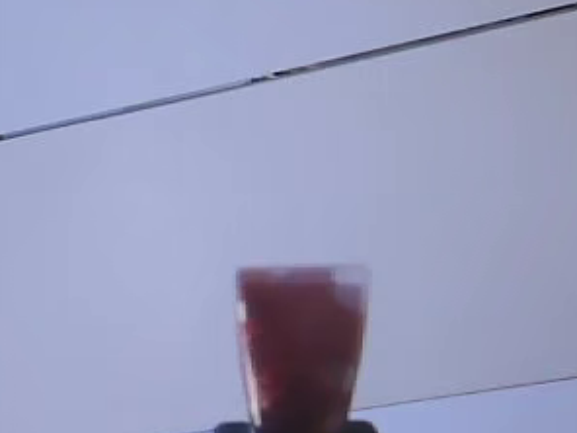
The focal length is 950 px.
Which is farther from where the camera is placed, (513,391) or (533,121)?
(513,391)

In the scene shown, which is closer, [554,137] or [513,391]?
[554,137]

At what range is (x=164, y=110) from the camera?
0.797 m

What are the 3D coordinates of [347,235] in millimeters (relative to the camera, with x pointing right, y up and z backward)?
(51, -16, -824)

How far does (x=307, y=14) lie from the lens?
29.83 inches

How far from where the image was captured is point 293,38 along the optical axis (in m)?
0.765

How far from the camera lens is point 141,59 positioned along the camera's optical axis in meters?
0.782

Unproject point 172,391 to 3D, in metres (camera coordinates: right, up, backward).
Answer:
(-0.110, -0.165, -0.900)

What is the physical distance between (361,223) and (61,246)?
267 mm

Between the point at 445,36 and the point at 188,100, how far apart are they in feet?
0.703

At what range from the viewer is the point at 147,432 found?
921 mm

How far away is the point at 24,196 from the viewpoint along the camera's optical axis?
836 mm

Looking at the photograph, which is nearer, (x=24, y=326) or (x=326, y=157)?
(x=326, y=157)

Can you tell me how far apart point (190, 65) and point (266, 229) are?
15.4 centimetres

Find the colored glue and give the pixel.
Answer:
(303, 330)

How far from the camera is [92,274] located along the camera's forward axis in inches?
33.80

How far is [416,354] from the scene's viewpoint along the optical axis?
0.865 m

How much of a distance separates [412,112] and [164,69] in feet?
0.670
